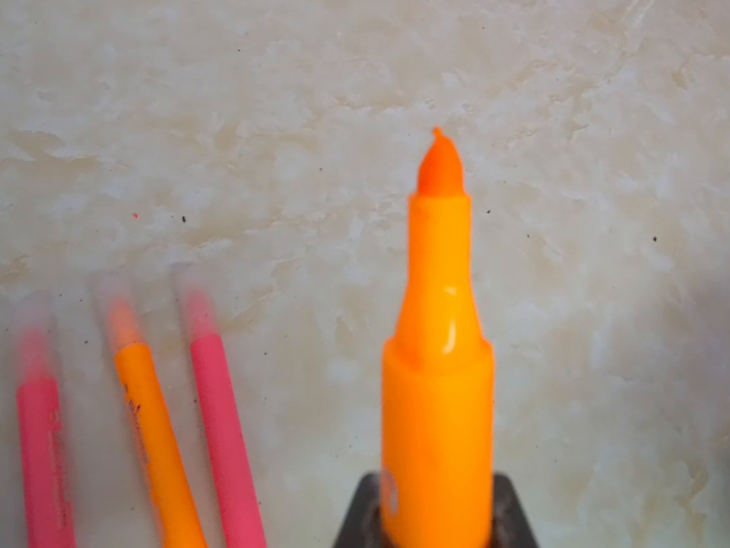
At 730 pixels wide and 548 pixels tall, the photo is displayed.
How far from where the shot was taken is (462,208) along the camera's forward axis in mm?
68

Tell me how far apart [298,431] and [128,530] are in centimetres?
7.7

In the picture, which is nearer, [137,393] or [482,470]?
[482,470]

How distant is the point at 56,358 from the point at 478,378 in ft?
0.880

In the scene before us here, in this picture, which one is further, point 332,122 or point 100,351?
point 332,122

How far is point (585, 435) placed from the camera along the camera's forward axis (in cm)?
31.8

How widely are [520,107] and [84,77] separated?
0.953 ft

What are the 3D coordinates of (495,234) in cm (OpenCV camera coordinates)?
(8.5, -2.5, 35.9)

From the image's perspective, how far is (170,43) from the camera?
37.2 centimetres

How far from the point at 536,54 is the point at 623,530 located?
0.320 metres

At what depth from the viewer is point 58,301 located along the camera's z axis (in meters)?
0.300

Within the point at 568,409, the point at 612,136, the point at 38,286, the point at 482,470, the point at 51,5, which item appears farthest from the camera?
the point at 612,136

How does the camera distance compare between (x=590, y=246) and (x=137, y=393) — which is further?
(x=590, y=246)

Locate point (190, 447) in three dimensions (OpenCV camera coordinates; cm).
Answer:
(-7.8, 7.2, 28.5)

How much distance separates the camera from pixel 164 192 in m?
0.331

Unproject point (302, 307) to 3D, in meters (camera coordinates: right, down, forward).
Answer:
(-0.032, 0.015, 0.319)

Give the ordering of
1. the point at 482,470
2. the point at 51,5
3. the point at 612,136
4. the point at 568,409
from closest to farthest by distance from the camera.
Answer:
the point at 482,470 < the point at 568,409 < the point at 51,5 < the point at 612,136

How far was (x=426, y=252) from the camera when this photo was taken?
0.228 ft

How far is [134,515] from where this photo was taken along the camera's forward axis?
0.272 meters

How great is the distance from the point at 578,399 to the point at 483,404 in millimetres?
279

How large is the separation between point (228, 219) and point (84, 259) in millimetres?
71

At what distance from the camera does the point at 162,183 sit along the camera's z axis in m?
0.332

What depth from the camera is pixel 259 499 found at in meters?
0.282
